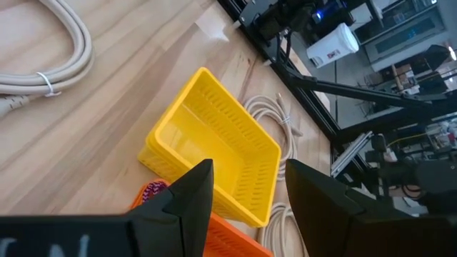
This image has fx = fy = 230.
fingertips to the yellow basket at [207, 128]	0.208 m
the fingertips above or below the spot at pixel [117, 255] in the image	above
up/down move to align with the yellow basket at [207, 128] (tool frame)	down by 0.049 m
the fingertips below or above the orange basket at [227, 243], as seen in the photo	above
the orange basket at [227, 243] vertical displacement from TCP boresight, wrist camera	down by 0.127 m
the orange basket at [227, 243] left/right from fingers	left by 0.013 m
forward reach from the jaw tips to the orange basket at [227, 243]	0.080 m
